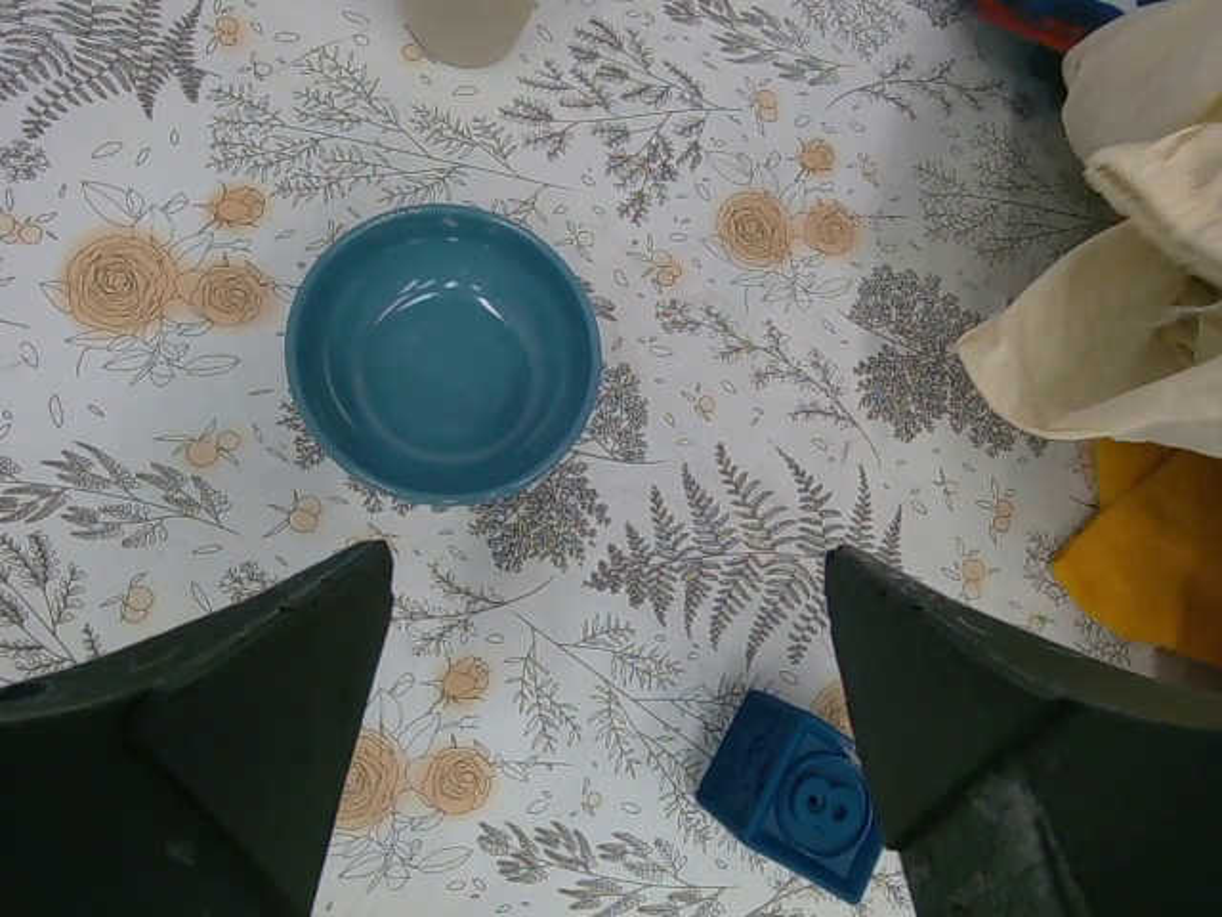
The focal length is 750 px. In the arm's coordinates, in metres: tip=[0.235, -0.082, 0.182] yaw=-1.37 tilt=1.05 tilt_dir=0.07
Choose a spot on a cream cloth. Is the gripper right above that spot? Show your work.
Cream cloth: at (1127, 287)
Spot straight below the gripper: (518, 577)
Error right in the picture: about 0.229 m
Error up in the picture: about 0.115 m
Picture right, in the arm's axes = (cos(yaw), sin(yaw)) = (cos(-1.37), sin(-1.37)) = (0.199, -0.980)
Picture up, in the arm's axes = (-sin(yaw), cos(yaw)) = (0.980, 0.199)
Move = error right * picture right + error up * picture up = 0.229 * (0.199, -0.980) + 0.115 * (0.980, 0.199) = (0.158, -0.202) m
Target = tip + move = (0.235, -0.082) + (0.158, -0.202) = (0.393, -0.284) m
Length of the move = sqrt(0.158^2 + (-0.202)^2) = 0.256 m
Lined up (within 0.02 m)? 0.256 >= 0.02, so no
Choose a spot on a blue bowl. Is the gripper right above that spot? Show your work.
Blue bowl: at (445, 354)
Spot straight below the gripper: (518, 577)
Error right in the picture: about -0.034 m
Error up in the picture: about 0.092 m
Picture right, in the arm's axes = (cos(yaw), sin(yaw)) = (cos(-1.37), sin(-1.37)) = (0.199, -0.980)
Picture up, in the arm's axes = (-sin(yaw), cos(yaw)) = (0.980, 0.199)
Move = error right * picture right + error up * picture up = -0.034 * (0.199, -0.980) + 0.092 * (0.980, 0.199) = (0.083, 0.052) m
Target = tip + move = (0.235, -0.082) + (0.083, 0.052) = (0.318, -0.030) m
Length of the move = sqrt(0.083^2 + 0.052^2) = 0.098 m
Lined up (within 0.02 m)? 0.098 >= 0.02, so no
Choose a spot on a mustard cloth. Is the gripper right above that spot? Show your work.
Mustard cloth: at (1156, 554)
Spot straight below the gripper: (518, 577)
Error right in the picture: about 0.313 m
Error up in the picture: about 0.014 m
Picture right, in the arm's axes = (cos(yaw), sin(yaw)) = (cos(-1.37), sin(-1.37)) = (0.199, -0.980)
Picture up, in the arm's axes = (-sin(yaw), cos(yaw)) = (0.980, 0.199)
Move = error right * picture right + error up * picture up = 0.313 * (0.199, -0.980) + 0.014 * (0.980, 0.199) = (0.076, -0.304) m
Target = tip + move = (0.235, -0.082) + (0.076, -0.304) = (0.311, -0.386) m
Length of the move = sqrt(0.076^2 + (-0.304)^2) = 0.313 m
Lined up (within 0.02 m)? 0.313 >= 0.02, so no
